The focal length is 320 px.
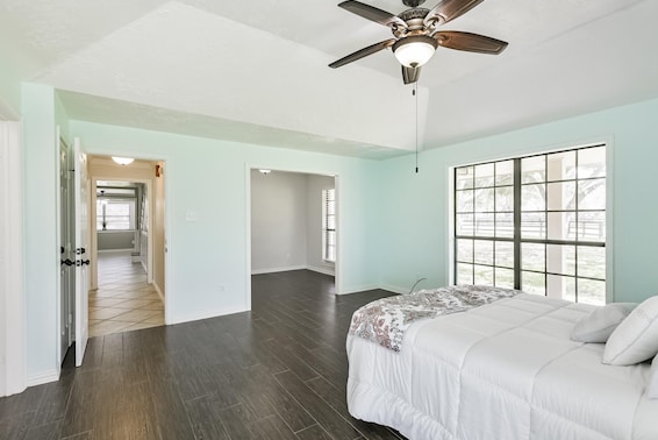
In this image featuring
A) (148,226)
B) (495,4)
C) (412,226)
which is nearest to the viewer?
(495,4)

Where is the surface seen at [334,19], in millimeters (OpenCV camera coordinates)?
(41, -1513, 2416)

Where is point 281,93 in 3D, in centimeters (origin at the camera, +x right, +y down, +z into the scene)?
(-49, -132, 335)

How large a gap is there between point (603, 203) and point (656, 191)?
50 cm

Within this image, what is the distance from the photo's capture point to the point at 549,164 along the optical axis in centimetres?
383

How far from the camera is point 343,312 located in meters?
4.49

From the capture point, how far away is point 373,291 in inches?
224

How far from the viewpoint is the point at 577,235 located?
3.61m

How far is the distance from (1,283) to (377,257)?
4.83 m

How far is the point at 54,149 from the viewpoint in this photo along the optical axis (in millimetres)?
2737

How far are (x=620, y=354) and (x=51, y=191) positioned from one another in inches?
156

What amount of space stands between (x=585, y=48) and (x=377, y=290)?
4.33m

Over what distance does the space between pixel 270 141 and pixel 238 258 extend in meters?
1.70

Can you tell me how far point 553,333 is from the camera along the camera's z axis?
1.77 m

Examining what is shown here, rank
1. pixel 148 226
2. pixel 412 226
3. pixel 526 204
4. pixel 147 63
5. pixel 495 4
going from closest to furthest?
pixel 495 4, pixel 147 63, pixel 526 204, pixel 412 226, pixel 148 226

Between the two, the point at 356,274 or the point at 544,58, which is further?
the point at 356,274

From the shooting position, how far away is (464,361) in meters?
1.62

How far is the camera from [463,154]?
178 inches

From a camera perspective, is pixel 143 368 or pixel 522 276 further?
pixel 522 276

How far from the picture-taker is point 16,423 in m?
2.14

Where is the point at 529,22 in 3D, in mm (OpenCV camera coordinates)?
(1533, -1505, 2418)

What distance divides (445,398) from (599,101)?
327 centimetres
